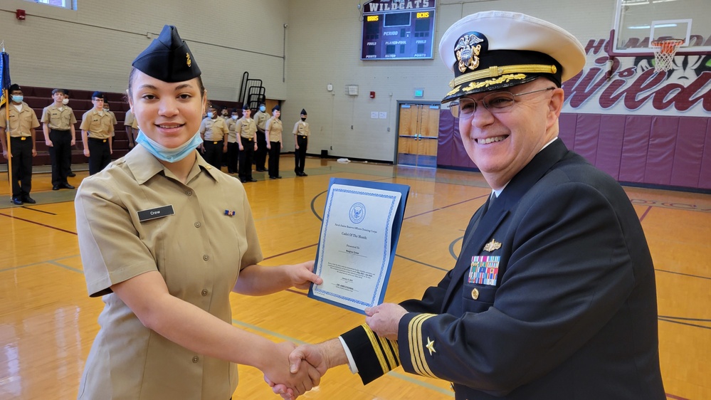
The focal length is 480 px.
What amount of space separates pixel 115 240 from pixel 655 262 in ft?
21.3

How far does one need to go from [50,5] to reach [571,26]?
1425cm

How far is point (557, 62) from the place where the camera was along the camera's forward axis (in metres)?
1.36

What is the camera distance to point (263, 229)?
6898 mm

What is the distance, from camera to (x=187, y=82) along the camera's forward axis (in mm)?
1447

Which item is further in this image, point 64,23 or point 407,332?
point 64,23

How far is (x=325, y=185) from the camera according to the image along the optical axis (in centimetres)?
1176

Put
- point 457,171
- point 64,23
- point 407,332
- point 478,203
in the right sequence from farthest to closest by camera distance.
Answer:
point 457,171, point 64,23, point 478,203, point 407,332

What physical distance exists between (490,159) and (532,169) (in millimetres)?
115

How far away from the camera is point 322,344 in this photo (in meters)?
1.62

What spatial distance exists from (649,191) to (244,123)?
11181 millimetres

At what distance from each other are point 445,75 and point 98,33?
10.7 m

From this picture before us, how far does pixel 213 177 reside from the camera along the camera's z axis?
1.59 meters

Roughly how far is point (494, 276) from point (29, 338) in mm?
3583

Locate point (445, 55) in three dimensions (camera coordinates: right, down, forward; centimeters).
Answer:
(30, -49, 160)

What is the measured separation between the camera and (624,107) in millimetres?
13578

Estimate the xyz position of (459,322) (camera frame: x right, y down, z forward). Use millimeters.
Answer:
(262, 308, 1199)

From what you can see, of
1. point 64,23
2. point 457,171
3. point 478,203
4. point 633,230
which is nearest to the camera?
point 633,230

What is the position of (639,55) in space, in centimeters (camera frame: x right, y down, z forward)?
(783, -399, 1311)

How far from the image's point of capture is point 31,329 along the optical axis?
11.7 feet

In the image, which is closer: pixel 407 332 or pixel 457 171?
pixel 407 332

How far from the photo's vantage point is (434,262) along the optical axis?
222 inches

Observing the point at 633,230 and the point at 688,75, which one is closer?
the point at 633,230
